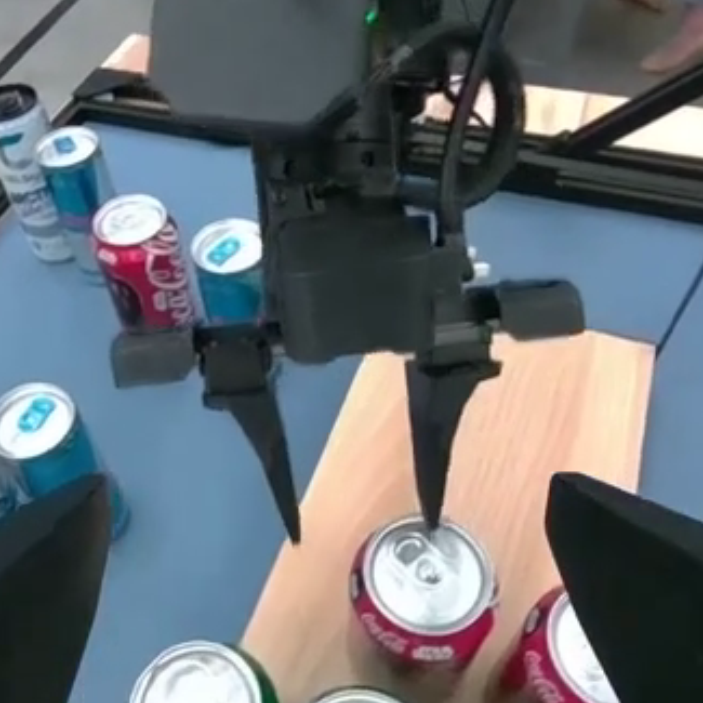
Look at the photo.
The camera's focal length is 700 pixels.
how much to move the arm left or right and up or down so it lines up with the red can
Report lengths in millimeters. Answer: Right: 55 mm, then down: 126 mm.
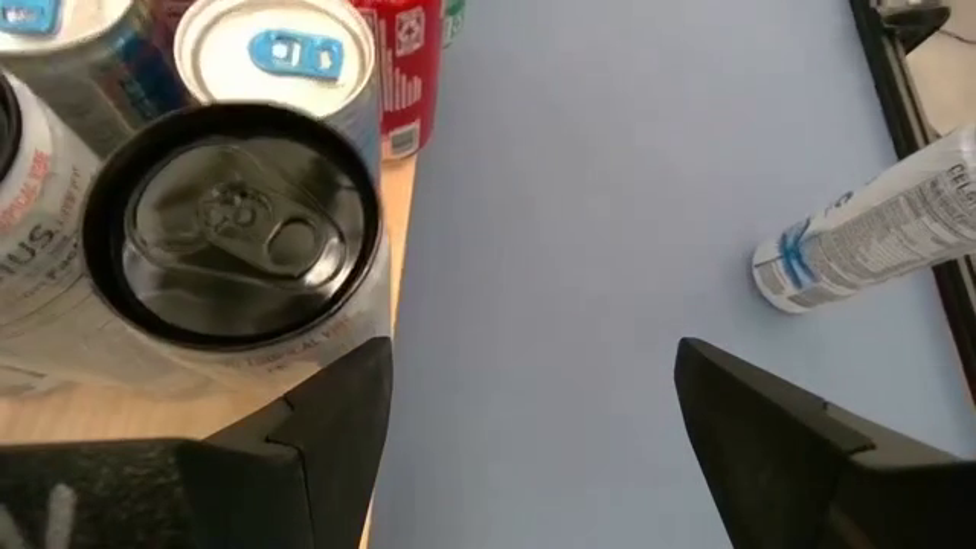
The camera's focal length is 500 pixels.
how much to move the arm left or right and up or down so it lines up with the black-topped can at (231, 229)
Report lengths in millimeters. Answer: Left: 63 mm, then up: 30 mm.
